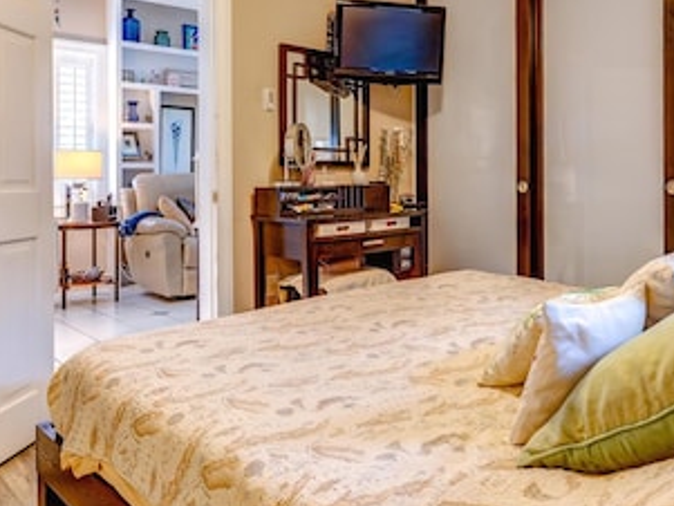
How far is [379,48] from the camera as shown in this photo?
156 inches

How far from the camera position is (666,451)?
89 centimetres

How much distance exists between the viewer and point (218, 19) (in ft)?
11.5

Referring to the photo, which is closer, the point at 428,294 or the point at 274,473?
the point at 274,473

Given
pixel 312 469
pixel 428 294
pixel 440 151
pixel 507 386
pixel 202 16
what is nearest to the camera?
pixel 312 469

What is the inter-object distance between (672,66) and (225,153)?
2.32 meters

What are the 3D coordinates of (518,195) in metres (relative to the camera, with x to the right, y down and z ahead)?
(1.08, -0.34, 3.84)

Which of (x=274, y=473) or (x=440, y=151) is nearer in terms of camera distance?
(x=274, y=473)

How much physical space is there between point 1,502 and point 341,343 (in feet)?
4.79

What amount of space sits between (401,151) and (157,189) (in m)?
2.91

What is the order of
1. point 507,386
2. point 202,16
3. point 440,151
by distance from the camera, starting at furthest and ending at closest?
1. point 440,151
2. point 202,16
3. point 507,386

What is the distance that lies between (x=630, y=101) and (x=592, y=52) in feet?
1.19

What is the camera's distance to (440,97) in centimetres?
427

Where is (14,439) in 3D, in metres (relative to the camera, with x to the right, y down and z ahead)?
(-1.24, 0.72, 2.87)

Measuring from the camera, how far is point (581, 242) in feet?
11.7

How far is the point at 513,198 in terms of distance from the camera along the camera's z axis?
3871 millimetres

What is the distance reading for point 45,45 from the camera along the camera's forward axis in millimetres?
2958

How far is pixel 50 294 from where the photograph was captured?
10.0 ft

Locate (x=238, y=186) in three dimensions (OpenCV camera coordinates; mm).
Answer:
(-513, -367, 3693)

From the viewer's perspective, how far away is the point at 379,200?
417 centimetres

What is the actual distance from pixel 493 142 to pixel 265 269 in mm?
1551

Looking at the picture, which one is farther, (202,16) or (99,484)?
(202,16)

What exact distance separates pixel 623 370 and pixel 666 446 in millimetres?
128
